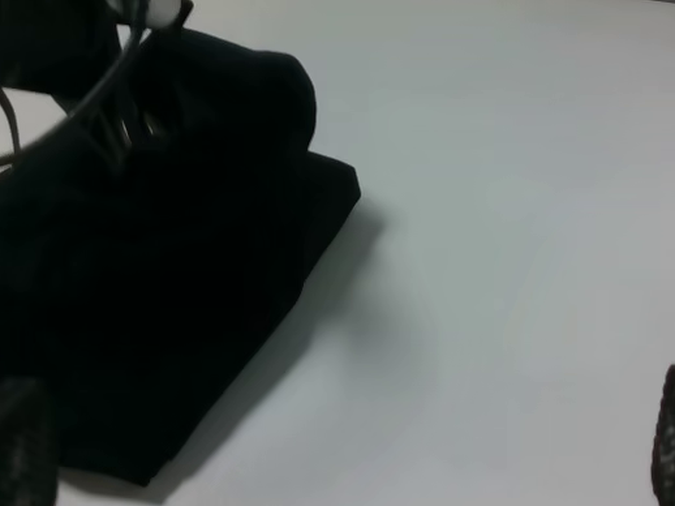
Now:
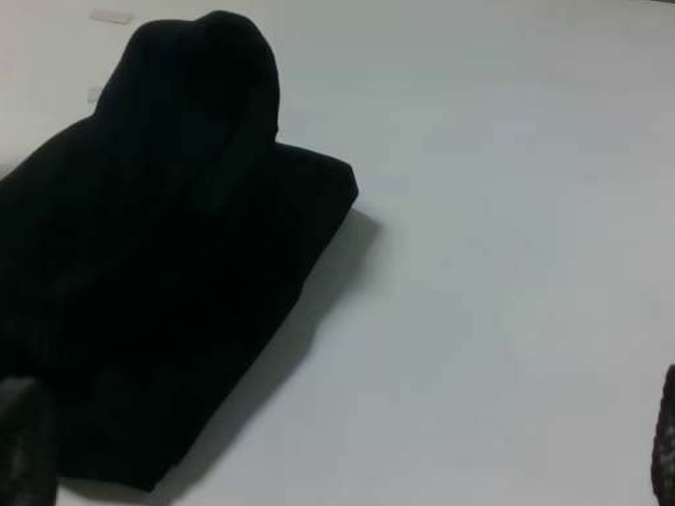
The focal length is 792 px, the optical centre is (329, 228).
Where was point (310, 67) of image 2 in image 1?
[310, 66]
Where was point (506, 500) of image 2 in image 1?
[505, 497]
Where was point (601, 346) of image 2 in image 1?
[601, 344]
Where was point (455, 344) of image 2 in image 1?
[454, 342]
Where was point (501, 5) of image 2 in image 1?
[501, 5]
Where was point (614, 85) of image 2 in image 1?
[614, 85]
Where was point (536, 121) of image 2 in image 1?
[536, 121]
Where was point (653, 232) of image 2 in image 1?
[653, 231]
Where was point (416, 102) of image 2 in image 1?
[416, 101]
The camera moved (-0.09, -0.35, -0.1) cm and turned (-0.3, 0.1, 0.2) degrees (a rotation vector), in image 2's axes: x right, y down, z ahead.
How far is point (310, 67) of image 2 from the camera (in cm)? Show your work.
Match in image 1: (310, 66)
Lens distortion: small
With the camera's turn undone = (310, 66) rotated by (0.3, -0.1, -0.2) degrees = (308, 62)
Shift in y = 62 − 67 = -5 px, too small to triangulate
Depth by eye ≈ 55.5 cm
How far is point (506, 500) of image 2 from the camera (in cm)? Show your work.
Match in image 1: (505, 497)
Lens distortion: small
With the camera's turn undone = (505, 497) rotated by (0.3, -0.1, -0.2) degrees = (504, 492)
Shift in y = 492 − 500 = -8 px, too small to triangulate
Depth by eye ≈ 34.0 cm
